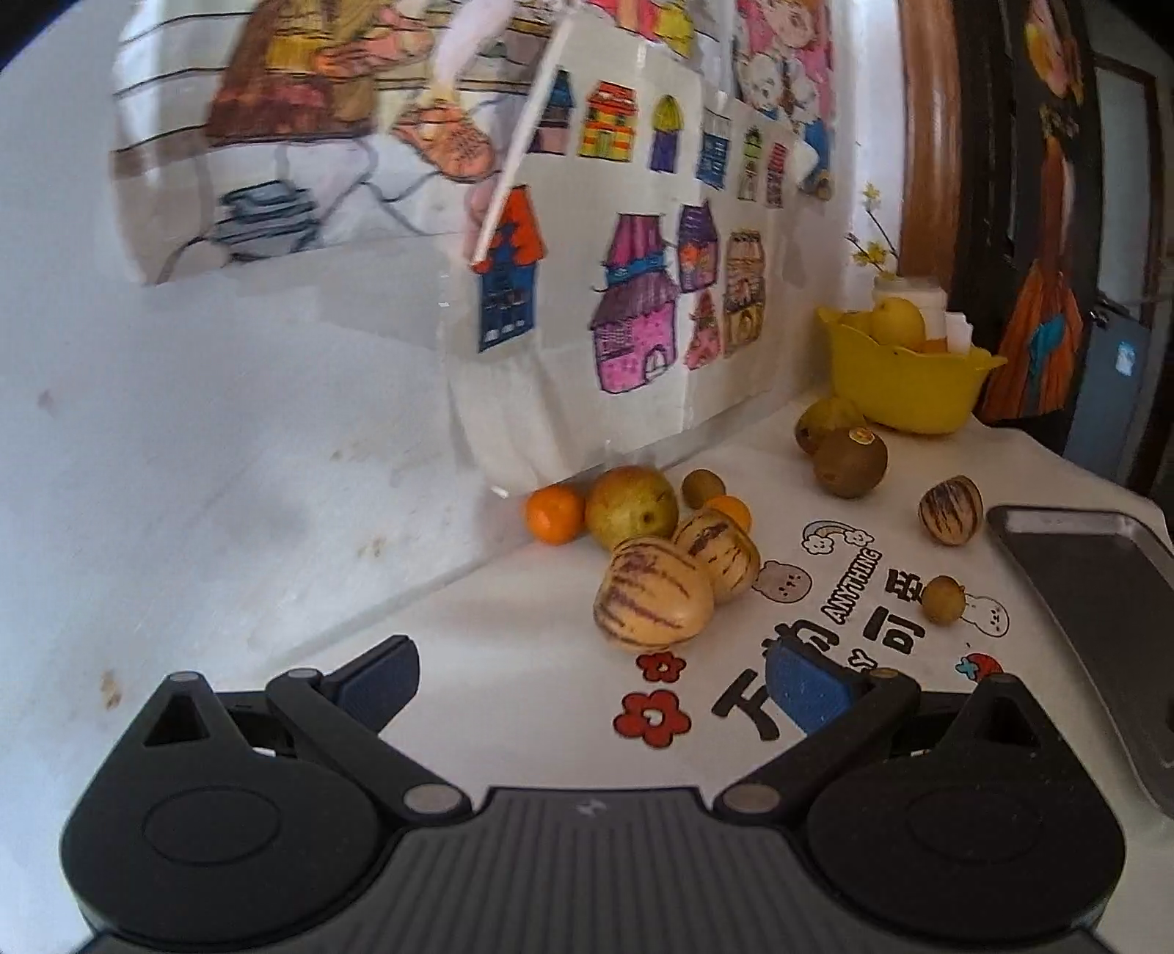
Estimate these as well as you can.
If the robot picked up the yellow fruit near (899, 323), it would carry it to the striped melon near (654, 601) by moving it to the left in the frame.
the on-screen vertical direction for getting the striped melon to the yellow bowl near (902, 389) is up
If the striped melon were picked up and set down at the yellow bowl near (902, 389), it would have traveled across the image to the right.
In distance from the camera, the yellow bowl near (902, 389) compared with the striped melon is farther.
